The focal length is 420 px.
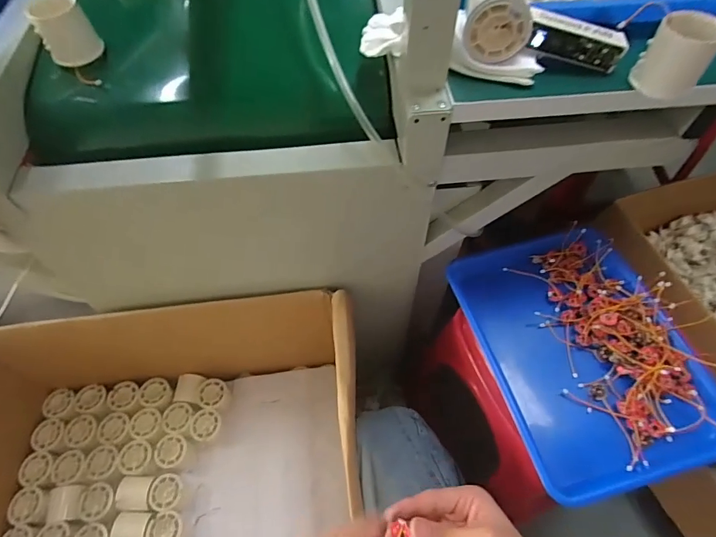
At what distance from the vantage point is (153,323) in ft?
2.534

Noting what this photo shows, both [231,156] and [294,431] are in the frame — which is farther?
[294,431]

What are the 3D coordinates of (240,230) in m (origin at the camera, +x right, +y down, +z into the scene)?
(-0.169, -0.053, 0.594)

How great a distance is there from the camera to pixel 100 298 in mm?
597

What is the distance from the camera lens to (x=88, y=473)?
70.3 cm

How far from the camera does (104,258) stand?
0.543 m

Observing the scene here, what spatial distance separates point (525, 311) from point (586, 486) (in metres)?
0.224

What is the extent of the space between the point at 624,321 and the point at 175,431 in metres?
0.739

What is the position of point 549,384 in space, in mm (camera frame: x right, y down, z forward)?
(247, 150, 535)

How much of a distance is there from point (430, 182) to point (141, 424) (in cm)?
66.9

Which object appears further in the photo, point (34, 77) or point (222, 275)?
point (222, 275)

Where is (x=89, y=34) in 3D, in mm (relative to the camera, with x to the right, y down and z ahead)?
(-303, -263, 475)

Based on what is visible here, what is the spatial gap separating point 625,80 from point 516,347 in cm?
33.1

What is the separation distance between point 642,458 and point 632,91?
0.400 metres

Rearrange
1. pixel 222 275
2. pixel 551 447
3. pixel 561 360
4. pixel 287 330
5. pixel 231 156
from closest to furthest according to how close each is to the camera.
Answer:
pixel 231 156
pixel 551 447
pixel 561 360
pixel 222 275
pixel 287 330

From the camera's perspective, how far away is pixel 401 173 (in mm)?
447

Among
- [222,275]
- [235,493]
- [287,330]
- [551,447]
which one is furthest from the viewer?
[287,330]

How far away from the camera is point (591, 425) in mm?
503

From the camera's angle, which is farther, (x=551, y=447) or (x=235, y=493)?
(x=235, y=493)

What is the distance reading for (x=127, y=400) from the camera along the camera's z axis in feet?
2.526

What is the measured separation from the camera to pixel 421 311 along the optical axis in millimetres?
985

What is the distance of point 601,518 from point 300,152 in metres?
0.962

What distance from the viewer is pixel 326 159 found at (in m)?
0.452
